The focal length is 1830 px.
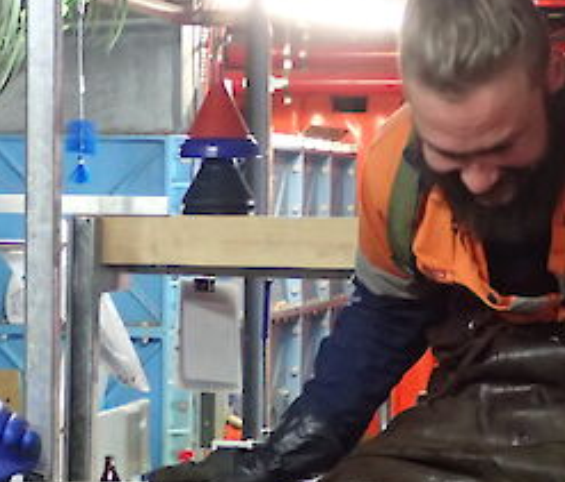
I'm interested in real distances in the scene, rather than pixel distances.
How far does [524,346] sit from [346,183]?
8523 millimetres

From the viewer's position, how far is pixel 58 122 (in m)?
2.72

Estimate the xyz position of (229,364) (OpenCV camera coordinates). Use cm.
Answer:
(-10, 24, 352)

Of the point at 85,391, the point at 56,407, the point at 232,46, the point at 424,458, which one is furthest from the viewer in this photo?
the point at 232,46

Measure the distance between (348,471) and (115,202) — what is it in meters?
2.93

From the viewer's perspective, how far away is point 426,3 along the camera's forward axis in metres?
2.23

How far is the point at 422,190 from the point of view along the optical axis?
2.35 m

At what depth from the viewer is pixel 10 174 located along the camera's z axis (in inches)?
385

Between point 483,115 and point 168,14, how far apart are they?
663 centimetres

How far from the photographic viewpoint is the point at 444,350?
2506mm

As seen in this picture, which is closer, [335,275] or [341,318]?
[341,318]

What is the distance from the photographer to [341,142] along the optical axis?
10324mm

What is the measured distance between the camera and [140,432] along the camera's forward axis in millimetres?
8310

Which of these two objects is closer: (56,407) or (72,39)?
(56,407)

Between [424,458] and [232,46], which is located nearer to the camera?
[424,458]

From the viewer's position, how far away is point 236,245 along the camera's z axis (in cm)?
309

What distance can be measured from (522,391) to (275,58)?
25.1ft

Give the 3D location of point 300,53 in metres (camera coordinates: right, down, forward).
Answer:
(0.10, -0.99, 9.74)

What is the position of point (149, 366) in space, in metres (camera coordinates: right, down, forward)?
(-0.71, 0.67, 9.73)

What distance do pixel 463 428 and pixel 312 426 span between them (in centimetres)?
27

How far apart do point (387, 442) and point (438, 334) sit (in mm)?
182

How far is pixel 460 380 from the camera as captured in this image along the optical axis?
2.43 m

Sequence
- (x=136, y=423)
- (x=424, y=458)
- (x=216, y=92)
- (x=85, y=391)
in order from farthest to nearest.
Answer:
(x=136, y=423) → (x=216, y=92) → (x=85, y=391) → (x=424, y=458)
